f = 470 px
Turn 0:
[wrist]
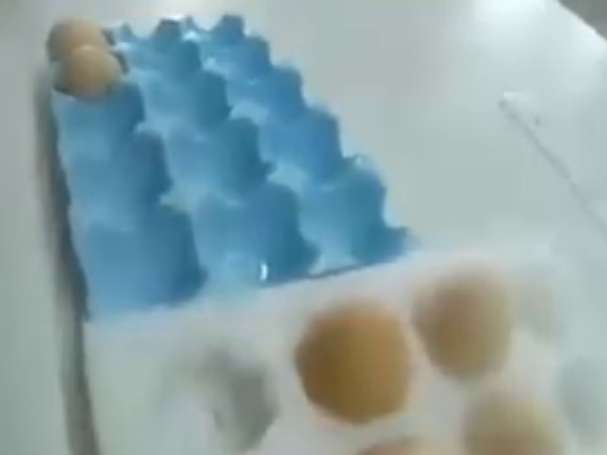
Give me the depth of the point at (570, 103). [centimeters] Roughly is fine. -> Approx. 45 cm
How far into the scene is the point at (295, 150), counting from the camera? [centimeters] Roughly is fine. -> Approx. 24 cm
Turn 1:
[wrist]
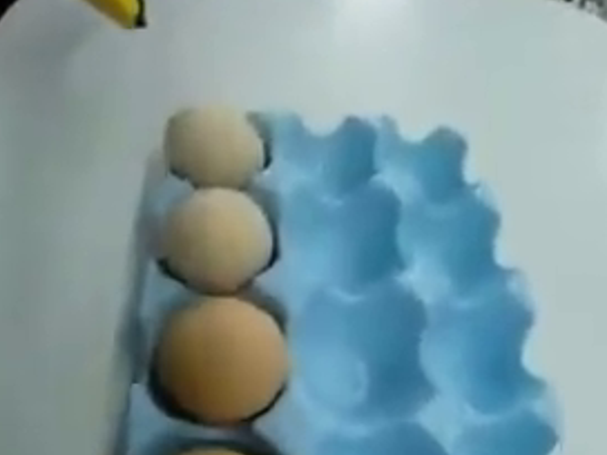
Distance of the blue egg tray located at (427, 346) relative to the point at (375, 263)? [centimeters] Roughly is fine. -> Approx. 4 cm
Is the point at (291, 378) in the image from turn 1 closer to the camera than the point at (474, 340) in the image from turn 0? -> Yes
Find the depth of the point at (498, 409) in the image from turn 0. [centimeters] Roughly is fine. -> Approx. 15 cm
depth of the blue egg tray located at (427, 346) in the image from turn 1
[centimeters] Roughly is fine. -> Approx. 15 cm
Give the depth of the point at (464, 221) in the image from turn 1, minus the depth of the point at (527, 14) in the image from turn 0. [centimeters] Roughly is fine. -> -47 cm
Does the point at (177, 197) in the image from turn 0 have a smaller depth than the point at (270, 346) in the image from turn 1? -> No
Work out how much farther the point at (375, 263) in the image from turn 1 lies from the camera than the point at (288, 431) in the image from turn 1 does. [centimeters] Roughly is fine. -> Approx. 5 cm
